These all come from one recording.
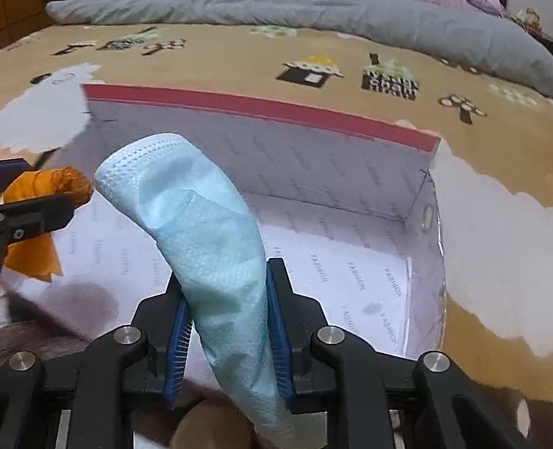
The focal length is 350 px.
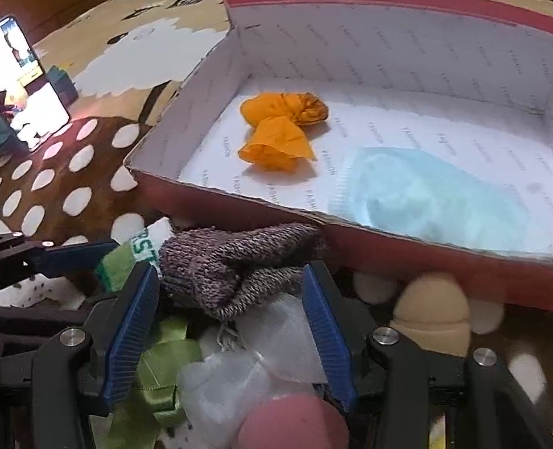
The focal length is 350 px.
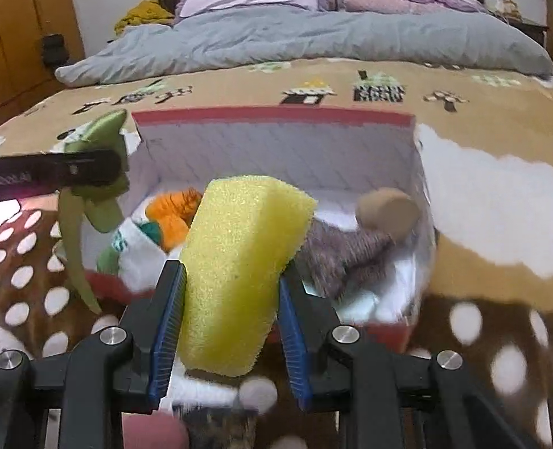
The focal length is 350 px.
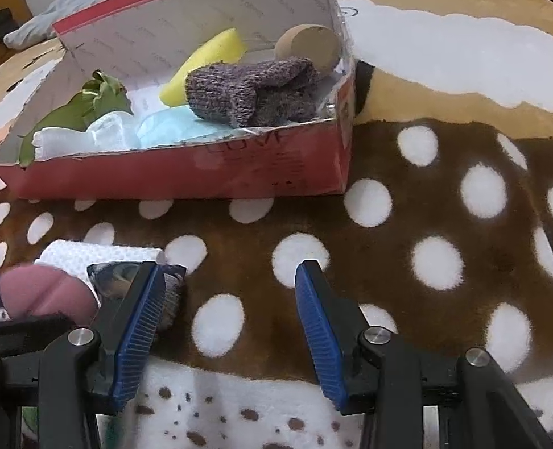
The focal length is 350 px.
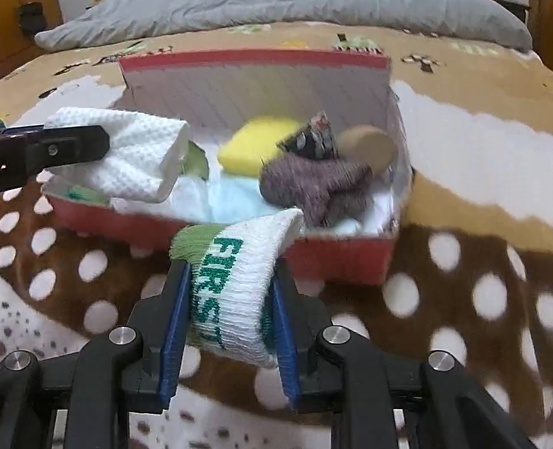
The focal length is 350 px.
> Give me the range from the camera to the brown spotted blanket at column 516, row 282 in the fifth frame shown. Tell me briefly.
Looks like 205 mm.
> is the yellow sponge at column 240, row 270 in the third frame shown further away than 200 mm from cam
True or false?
False.
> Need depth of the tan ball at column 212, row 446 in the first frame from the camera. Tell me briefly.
The tan ball at column 212, row 446 in the first frame sits about 140 mm away.
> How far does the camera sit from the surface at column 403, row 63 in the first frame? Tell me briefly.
Roughly 628 mm.
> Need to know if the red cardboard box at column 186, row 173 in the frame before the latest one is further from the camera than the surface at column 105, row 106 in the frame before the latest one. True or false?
False.
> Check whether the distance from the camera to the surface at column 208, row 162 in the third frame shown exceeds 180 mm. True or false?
True.
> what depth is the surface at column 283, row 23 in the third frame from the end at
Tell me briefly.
Somewhere near 945 mm.
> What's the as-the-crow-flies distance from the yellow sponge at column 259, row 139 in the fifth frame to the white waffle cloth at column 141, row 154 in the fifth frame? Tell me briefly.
It's about 145 mm.
